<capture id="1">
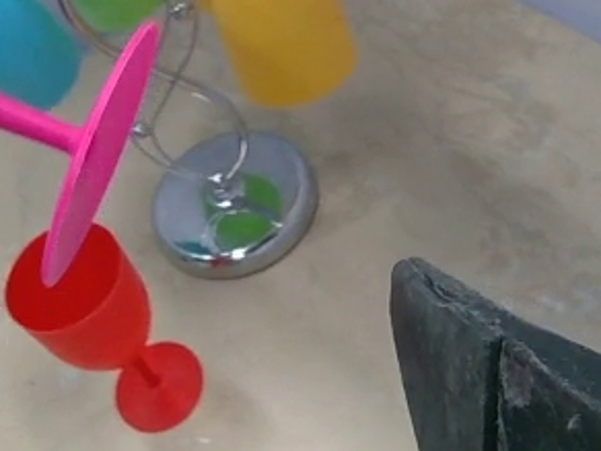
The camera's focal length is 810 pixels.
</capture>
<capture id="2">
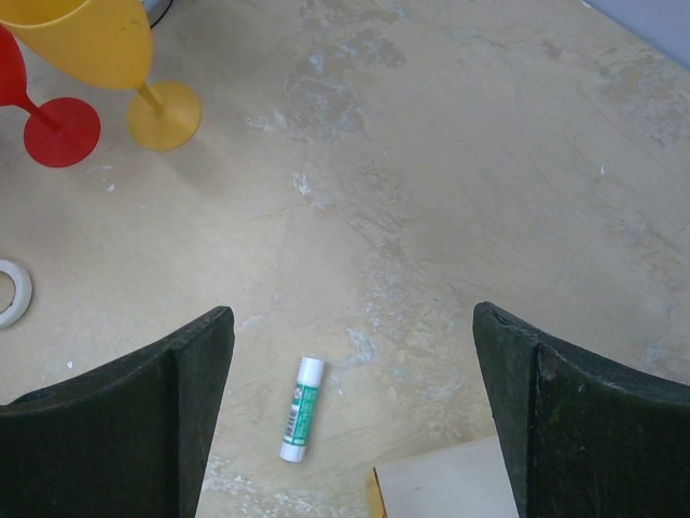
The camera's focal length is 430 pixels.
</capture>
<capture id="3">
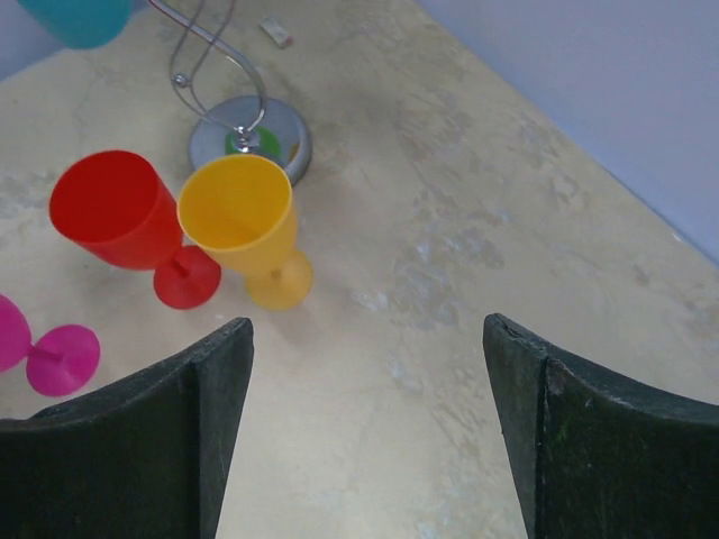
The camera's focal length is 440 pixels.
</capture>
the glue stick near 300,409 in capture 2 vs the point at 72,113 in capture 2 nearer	the glue stick near 300,409 in capture 2
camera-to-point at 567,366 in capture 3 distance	95 mm
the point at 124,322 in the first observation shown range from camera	505 mm
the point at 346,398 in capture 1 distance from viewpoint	590 mm
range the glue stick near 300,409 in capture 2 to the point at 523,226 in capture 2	256 mm
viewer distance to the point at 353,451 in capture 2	352 mm
